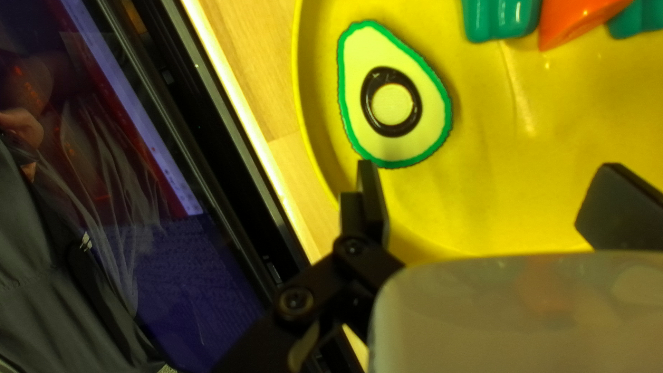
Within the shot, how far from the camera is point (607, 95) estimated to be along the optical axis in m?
0.185

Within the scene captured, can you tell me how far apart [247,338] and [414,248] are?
0.138 metres

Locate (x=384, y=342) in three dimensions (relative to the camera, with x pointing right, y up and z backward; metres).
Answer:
(0.010, -0.029, -0.066)

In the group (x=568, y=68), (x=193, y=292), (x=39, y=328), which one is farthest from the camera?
(x=39, y=328)

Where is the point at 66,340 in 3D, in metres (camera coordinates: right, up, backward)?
(-0.357, -0.213, -0.498)

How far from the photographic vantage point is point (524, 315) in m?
0.065

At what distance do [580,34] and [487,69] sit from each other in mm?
43

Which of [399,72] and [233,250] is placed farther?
[233,250]

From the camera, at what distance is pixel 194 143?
0.178 m

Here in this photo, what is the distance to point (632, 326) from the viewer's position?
0.063m

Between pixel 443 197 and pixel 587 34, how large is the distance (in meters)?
0.104

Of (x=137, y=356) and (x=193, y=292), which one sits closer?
(x=193, y=292)

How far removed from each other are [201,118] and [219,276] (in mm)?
93

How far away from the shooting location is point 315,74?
0.177 meters

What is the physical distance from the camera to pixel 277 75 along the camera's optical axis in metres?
0.184

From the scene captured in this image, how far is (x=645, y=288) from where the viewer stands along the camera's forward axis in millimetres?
70

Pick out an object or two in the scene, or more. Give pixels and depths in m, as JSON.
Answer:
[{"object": "yellow plate", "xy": [510, 214], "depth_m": 0.208}, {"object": "avocado slice", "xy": [429, 104], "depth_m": 0.165}, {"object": "person", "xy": [41, 276], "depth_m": 0.475}]

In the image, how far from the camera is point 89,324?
502mm
